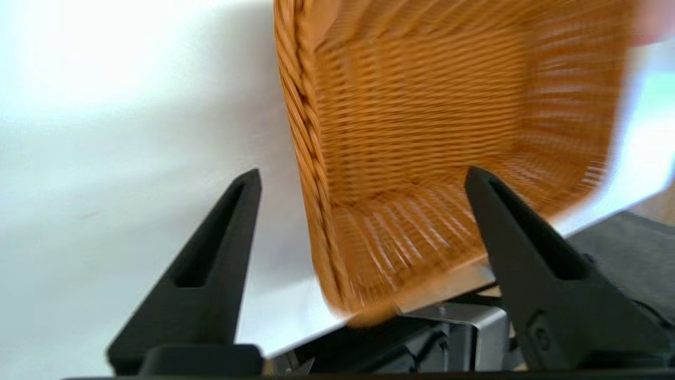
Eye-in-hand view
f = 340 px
depth at the basket at (422, 105): 291 mm
farther target (pixel (336, 178), pixel (188, 163)): Pixel (336, 178)
depth reading for pixel (600, 99): 297 mm
